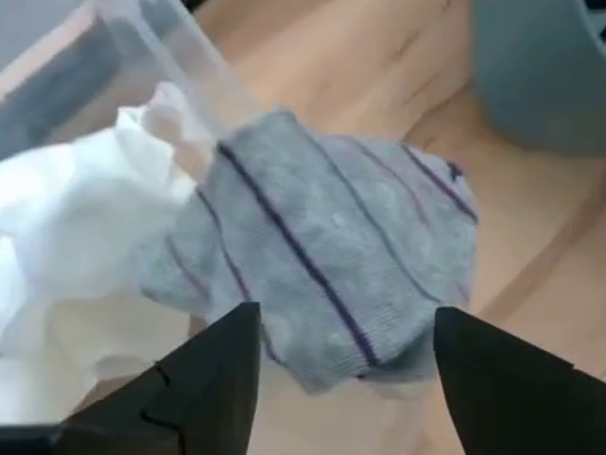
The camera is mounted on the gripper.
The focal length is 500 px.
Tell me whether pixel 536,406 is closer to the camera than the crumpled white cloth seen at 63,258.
Yes
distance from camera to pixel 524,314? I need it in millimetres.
275
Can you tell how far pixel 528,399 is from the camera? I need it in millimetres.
69
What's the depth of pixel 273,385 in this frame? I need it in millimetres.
262
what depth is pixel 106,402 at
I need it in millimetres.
64
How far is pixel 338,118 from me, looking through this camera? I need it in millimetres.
276
